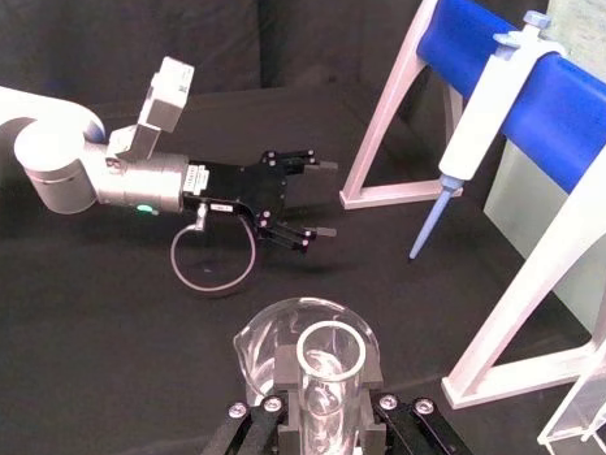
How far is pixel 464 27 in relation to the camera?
0.465 meters

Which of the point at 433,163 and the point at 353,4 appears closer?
the point at 433,163

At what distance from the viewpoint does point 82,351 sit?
479 mm

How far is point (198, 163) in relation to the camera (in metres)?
0.497

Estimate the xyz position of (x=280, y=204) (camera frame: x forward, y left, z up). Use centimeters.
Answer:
(48.6, 2.2, 2.2)

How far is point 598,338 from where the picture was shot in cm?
47.1

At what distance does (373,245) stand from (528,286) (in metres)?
0.249

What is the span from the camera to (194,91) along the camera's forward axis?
0.878 metres

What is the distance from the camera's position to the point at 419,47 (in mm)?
531

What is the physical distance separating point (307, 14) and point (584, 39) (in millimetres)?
442

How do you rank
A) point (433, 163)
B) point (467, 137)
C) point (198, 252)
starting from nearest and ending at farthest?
point (467, 137) < point (198, 252) < point (433, 163)

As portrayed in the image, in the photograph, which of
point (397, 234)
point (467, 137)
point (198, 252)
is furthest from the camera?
point (397, 234)

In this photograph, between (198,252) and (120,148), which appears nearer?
(120,148)

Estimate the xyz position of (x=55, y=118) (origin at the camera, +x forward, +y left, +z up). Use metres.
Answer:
(0.467, 0.233, 0.102)

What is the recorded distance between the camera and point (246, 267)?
56.8cm

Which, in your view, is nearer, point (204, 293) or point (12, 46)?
point (204, 293)

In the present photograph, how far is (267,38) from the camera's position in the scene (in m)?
0.858

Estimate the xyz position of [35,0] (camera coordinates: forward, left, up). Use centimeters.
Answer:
(73.0, 40.0, 34.0)

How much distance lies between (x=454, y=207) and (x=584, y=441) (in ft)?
1.038

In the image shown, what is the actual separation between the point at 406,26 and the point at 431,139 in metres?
0.237

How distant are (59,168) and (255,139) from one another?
14.61 inches

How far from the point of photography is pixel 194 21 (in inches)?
31.28

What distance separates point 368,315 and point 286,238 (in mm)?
125
